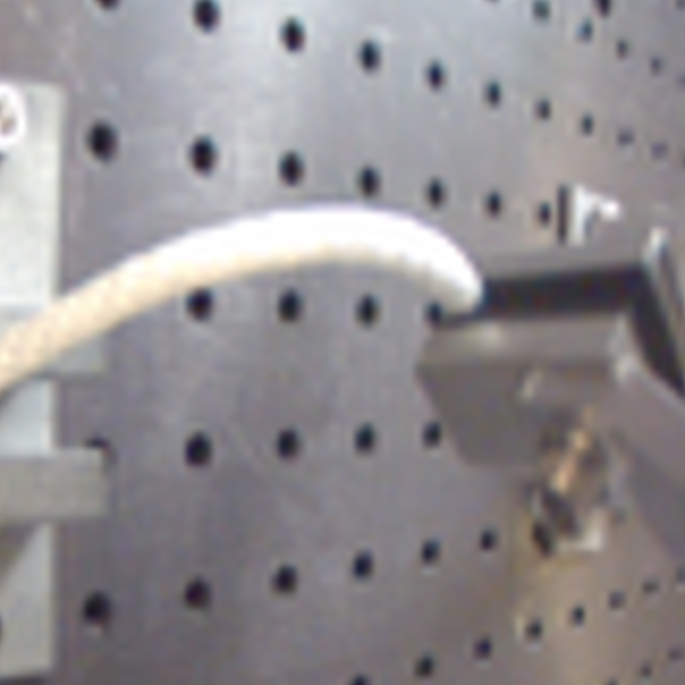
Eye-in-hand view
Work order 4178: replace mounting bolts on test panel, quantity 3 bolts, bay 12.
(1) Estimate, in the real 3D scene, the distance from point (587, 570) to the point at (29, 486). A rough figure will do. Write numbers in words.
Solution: Two hundred four millimetres
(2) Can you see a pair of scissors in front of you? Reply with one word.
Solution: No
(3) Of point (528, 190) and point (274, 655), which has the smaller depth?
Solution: Point (274, 655)
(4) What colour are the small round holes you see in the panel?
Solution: Black or very dark
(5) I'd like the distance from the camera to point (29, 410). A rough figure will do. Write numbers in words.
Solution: One hundred fifty-four millimetres
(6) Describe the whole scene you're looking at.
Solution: A thick, pale cable arches across a grey metal panel covered in rows of round holes. Its right end meets a grey metal fixture with a dark slot, and part of a pale grey plate shows along the left edge. The picture is rather blurry.
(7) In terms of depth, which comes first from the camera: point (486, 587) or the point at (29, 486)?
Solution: The point at (29, 486)
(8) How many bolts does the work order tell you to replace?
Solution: The work order calls for 3 bolts.
